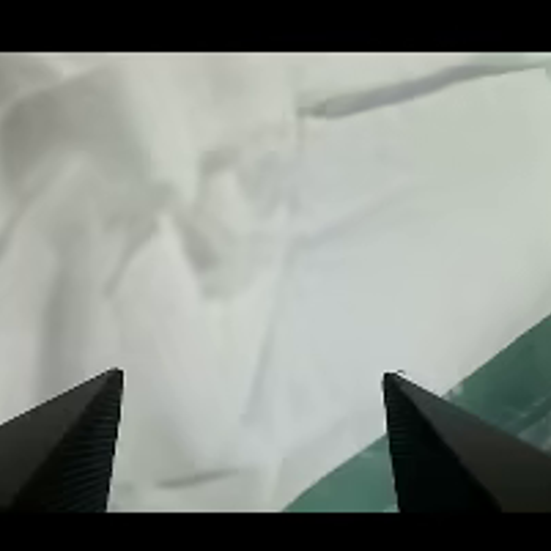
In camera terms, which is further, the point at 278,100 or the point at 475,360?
the point at 475,360

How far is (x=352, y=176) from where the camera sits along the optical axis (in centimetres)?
37.0

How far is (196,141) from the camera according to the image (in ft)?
0.977

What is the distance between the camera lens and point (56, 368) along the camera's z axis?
27.4 cm

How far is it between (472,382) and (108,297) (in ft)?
1.049

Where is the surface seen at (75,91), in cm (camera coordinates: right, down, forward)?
(-7.8, -7.2, 25.7)

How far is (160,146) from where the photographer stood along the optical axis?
0.286m

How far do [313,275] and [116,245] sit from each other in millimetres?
123

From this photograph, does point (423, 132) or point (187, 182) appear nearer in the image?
point (187, 182)

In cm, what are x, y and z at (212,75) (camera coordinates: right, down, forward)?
(-2.8, -9.0, 29.7)

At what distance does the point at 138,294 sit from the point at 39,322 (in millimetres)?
46

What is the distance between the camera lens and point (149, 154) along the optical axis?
283 mm

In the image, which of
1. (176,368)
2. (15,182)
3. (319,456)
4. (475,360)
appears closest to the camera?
(15,182)

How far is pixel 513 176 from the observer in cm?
48.3

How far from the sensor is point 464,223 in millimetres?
452

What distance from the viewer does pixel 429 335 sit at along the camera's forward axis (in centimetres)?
45.0

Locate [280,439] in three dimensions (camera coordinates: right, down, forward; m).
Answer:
(0.003, 0.094, 0.374)

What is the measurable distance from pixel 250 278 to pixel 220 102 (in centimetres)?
8.7

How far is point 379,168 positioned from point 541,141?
0.605 feet

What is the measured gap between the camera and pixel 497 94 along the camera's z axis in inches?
17.73

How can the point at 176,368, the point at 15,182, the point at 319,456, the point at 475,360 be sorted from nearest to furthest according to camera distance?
the point at 15,182, the point at 176,368, the point at 319,456, the point at 475,360

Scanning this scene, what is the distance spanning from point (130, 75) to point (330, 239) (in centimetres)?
14.6

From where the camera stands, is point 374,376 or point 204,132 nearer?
point 204,132
